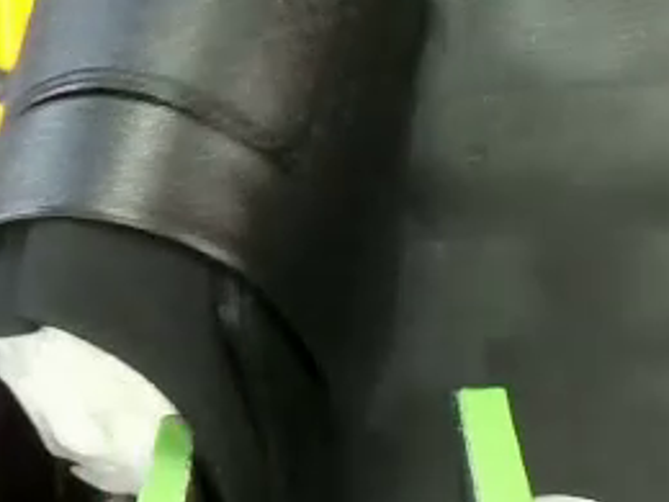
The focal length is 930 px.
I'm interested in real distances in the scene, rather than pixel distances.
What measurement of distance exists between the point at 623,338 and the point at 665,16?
7.3 centimetres

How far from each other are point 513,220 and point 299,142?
76mm

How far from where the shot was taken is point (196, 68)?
147 mm

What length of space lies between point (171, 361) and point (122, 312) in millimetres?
10

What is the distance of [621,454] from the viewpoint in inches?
8.35

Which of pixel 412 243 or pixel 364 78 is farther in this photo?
pixel 412 243

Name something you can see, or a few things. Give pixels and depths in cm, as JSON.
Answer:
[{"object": "glossy black shoe", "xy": [230, 52], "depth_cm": 15.0}]

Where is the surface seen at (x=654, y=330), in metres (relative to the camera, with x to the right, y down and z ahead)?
(0.073, 0.019, 0.205)

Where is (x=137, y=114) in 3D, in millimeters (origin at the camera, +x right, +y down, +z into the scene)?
(-31, -21, 143)

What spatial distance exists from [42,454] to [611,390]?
0.423 feet

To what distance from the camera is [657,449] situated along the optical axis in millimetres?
209

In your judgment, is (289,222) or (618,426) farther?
(618,426)

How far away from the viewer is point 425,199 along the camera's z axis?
0.714 feet

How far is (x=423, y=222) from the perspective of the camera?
0.22 m

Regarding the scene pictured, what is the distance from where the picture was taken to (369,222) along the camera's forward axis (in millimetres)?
177

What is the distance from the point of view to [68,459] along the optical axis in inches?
7.58

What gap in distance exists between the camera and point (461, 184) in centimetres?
21.4

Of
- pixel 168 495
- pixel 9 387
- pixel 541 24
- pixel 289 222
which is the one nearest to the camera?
pixel 168 495
